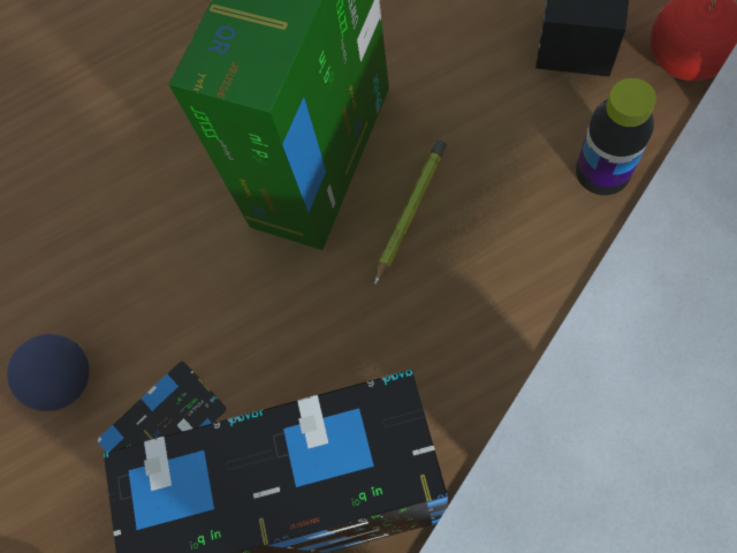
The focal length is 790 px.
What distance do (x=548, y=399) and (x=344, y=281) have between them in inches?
15.88

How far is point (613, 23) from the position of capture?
0.60 metres

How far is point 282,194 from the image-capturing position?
540 mm

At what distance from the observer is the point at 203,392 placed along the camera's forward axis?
59.1cm

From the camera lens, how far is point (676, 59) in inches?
23.97

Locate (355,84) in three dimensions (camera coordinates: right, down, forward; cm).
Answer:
(-1.0, -13.9, 57.1)

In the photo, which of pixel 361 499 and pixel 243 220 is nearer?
pixel 361 499

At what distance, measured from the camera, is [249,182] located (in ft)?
1.78

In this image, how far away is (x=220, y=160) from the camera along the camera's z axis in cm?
52.4

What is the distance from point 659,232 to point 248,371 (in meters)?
0.41

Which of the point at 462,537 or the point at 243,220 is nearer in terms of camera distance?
the point at 462,537

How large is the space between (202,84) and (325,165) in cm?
13.6

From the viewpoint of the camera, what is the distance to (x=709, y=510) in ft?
0.67

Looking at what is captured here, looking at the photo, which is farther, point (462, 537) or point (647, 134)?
point (647, 134)

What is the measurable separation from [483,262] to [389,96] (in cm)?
16.9

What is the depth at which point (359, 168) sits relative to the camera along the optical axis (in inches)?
25.42

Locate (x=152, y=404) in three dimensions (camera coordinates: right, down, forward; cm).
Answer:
(-16.3, 9.7, 59.1)
